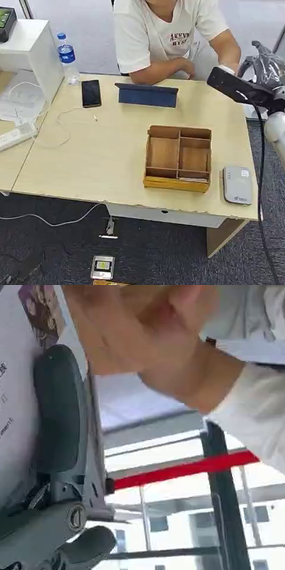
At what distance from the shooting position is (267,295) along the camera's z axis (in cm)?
92.1

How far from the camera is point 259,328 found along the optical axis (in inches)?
38.79

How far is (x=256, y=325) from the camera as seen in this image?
3.211ft

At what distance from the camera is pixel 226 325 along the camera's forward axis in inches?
38.92
